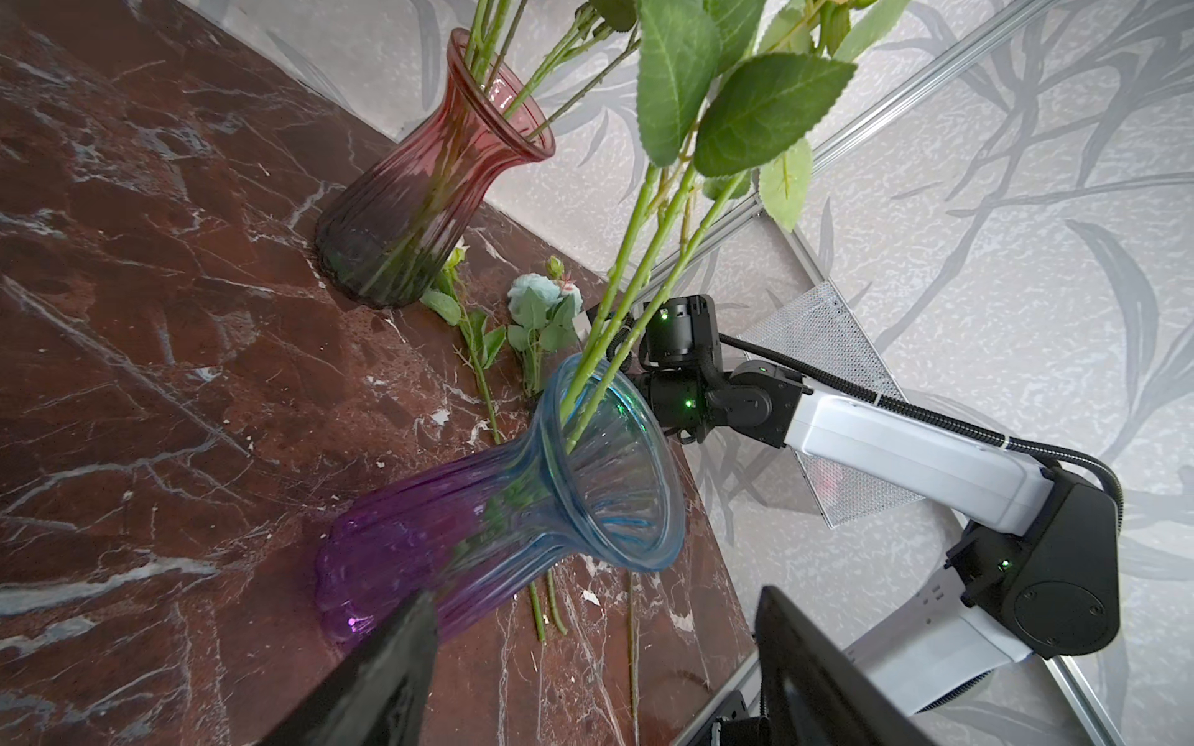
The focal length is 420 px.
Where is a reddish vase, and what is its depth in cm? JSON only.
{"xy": [392, 226], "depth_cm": 34.8}
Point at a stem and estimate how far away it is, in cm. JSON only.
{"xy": [557, 620], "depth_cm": 40.5}
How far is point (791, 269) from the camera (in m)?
0.863
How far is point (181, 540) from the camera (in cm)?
23.1
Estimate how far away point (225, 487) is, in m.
0.256
